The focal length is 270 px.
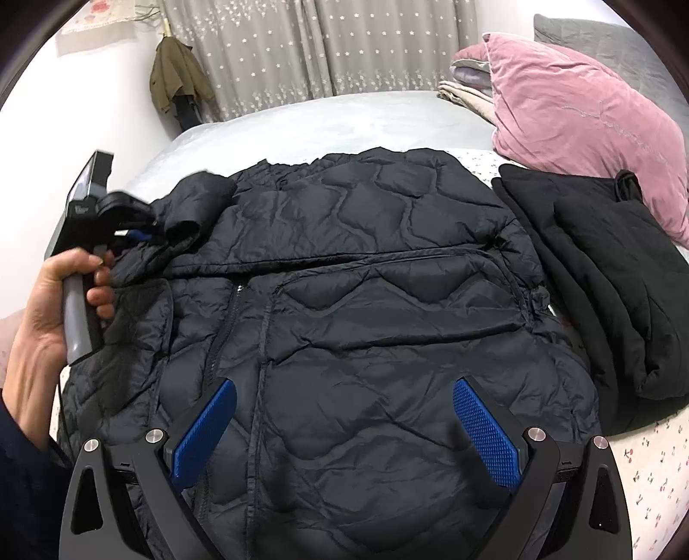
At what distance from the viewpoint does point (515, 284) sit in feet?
0.68

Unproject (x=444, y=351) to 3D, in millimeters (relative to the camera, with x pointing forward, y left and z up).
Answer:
(191, -75, -38)

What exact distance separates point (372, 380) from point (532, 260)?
19.6 centimetres

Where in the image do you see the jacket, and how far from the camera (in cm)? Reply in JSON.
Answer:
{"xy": [345, 310], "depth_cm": 22.5}

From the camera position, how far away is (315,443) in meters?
0.16

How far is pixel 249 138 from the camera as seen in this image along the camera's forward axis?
775mm

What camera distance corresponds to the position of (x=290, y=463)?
0.511 ft

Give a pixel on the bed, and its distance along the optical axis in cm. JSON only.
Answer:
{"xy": [302, 125], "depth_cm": 75.9}

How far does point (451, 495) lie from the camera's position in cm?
12.2

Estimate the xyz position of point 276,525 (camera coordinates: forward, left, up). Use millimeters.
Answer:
(127, 47, -151)

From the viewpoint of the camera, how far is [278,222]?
308 millimetres

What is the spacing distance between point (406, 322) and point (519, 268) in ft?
0.43

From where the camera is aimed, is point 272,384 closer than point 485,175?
Yes

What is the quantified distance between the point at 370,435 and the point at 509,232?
0.23 m

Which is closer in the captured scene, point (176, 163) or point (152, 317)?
point (152, 317)

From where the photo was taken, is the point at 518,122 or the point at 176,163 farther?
the point at 176,163

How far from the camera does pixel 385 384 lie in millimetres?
180

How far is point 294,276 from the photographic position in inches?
9.95

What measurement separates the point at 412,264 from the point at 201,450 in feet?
0.70
